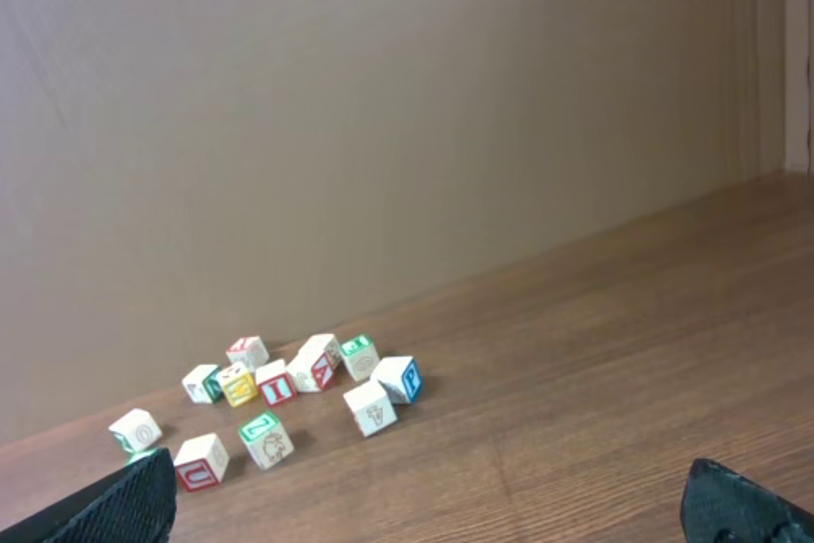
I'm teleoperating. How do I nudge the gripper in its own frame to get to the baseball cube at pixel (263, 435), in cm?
left 13.7, then down 21.4, then forward 26.8

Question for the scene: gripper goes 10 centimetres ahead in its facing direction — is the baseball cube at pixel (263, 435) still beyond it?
yes

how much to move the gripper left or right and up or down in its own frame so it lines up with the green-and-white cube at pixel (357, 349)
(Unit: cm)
left 7.1, then down 18.8

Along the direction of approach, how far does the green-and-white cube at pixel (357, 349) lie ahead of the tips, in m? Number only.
0.362

